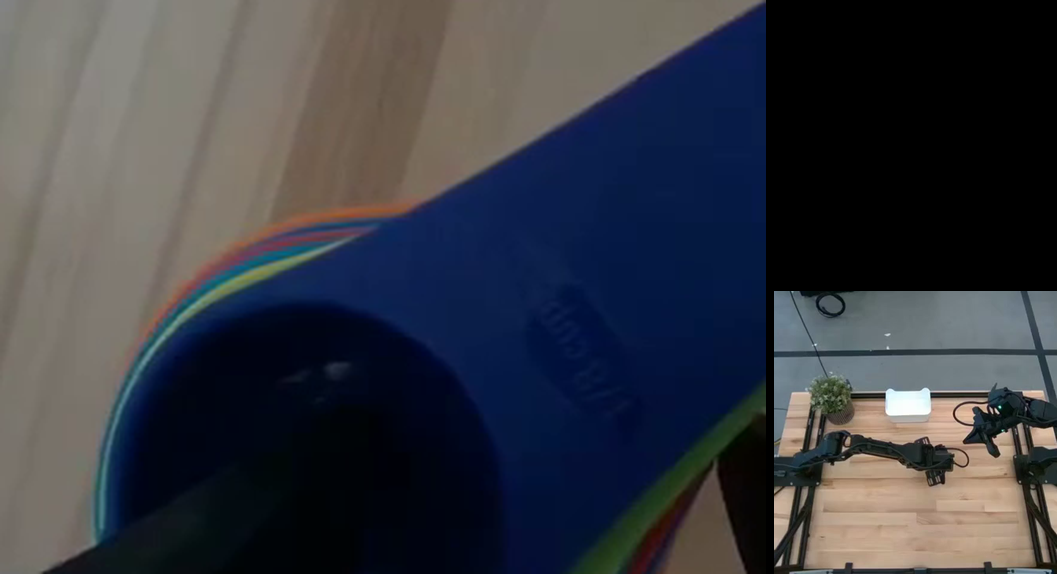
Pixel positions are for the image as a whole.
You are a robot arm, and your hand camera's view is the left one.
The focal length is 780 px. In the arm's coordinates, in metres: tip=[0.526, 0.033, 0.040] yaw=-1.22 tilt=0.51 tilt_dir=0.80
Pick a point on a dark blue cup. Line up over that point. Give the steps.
Dark blue cup: pixel (675, 297)
Spot straight below the gripper: (560, 450)
Offset right in the image: about 0.017 m
Offset up in the image: about 0.016 m
Image right, in the arm's axes = (cos(yaw), sin(yaw)) = (cos(-1.22), sin(-1.22)) = (0.344, -0.939)
Image up, in the arm's axes = (-sin(yaw), cos(yaw)) = (0.939, 0.344)
Move = offset right * image right + offset up * image up = 0.017 * (0.344, -0.939) + 0.016 * (0.939, 0.344) = (0.021, -0.010) m
Target = tip + move = (0.526, 0.033) + (0.021, -0.010) = (0.547, 0.023) m
Length of the move = sqrt(0.021^2 + (-0.010)^2) = 0.023 m
Lined up to begin with (within 0.02 m)? 0.023 >= 0.02, so no
